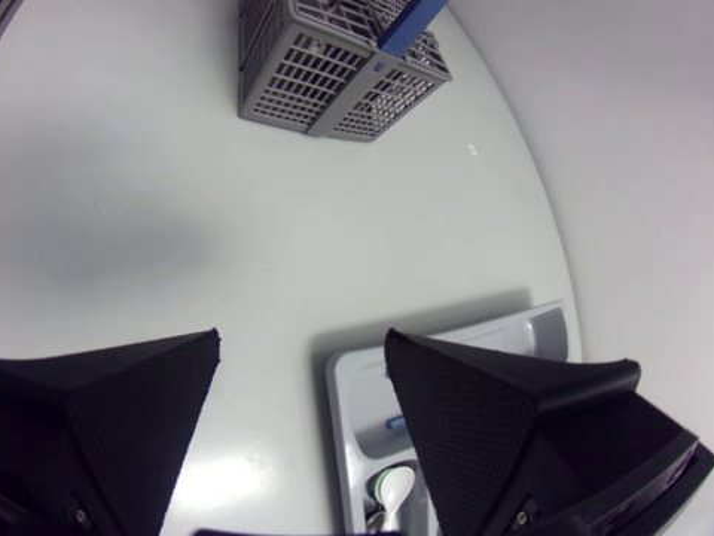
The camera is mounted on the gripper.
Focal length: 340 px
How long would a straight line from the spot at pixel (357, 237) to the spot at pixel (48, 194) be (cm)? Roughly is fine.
Close to 25 cm.
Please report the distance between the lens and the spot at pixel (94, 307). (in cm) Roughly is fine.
Its depth is about 16 cm.
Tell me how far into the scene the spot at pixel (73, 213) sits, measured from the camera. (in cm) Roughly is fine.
It's about 17 cm away.
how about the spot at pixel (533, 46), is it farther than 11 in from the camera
yes
